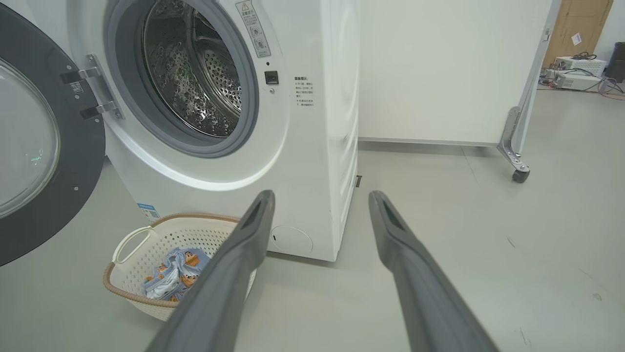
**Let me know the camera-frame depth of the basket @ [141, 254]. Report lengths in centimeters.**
55.8

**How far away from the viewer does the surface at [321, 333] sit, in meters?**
0.484

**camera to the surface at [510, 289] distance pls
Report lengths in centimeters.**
52.2

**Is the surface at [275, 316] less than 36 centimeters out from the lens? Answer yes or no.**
No.

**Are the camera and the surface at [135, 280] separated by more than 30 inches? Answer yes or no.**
No.

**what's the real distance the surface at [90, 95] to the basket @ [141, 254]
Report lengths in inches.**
14.2

